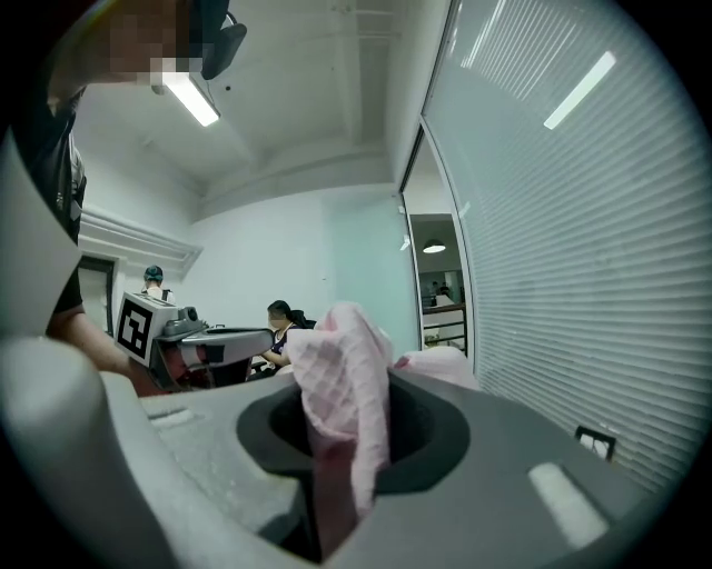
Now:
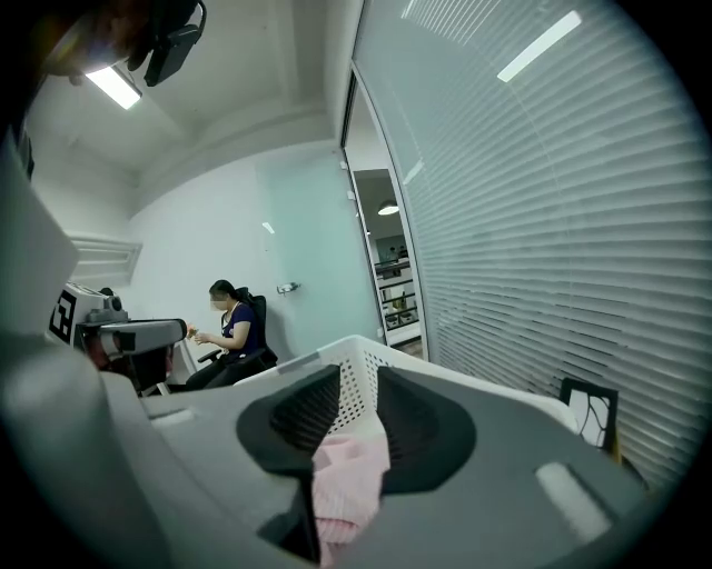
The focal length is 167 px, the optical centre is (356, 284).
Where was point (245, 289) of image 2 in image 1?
[300, 312]
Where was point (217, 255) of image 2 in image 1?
[276, 276]
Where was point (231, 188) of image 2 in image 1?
[296, 217]
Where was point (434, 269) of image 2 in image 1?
[490, 326]
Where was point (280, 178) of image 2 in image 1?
[343, 215]
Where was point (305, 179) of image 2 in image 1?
[365, 219]
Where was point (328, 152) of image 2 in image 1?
[388, 196]
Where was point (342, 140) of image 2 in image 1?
[401, 185]
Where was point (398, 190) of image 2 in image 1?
[464, 252]
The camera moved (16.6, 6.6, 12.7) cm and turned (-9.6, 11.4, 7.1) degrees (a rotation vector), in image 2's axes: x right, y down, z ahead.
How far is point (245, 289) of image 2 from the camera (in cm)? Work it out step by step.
Match in image 1: (300, 312)
Lens distortion: too large to triangulate
Depth by eye ≈ 139.7 cm
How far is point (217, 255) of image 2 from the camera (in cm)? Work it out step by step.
Match in image 1: (276, 276)
Lens distortion: too large to triangulate
Depth by eye ≈ 145.6 cm
